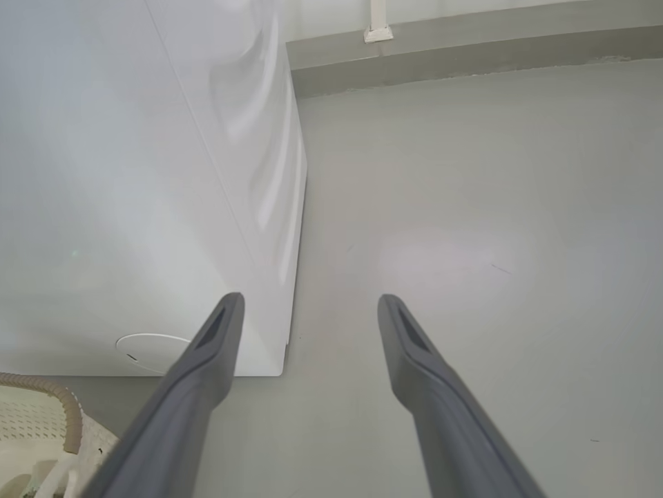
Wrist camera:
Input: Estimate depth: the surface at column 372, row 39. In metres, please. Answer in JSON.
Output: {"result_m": 0.815}
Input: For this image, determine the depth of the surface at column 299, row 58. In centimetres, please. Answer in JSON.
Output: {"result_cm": 82.0}
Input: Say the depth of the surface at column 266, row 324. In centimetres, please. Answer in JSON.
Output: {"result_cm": 32.2}
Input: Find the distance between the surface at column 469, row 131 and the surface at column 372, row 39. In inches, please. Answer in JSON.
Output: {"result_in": 13.8}
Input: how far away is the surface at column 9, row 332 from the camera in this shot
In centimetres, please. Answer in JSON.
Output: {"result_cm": 29.6}
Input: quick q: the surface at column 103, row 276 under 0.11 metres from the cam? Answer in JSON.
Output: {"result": false}
